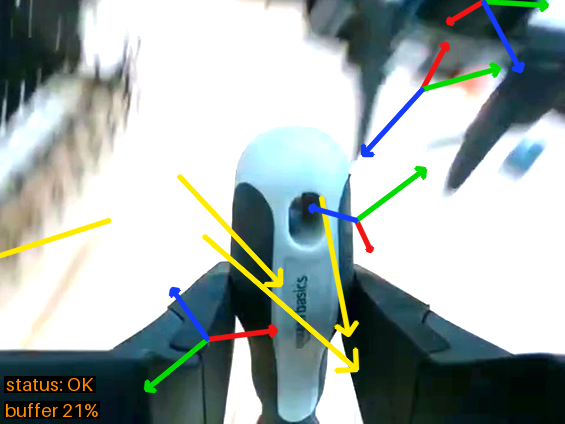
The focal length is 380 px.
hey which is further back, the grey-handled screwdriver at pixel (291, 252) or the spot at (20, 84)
spot at (20, 84)
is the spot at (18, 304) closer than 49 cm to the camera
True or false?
True
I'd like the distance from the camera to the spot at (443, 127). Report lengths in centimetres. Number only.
40.6
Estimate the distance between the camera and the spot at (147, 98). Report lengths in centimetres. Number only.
37.4
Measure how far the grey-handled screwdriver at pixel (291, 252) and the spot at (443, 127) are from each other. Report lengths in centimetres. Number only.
37.4
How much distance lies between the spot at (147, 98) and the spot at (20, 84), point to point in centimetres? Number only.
11.1
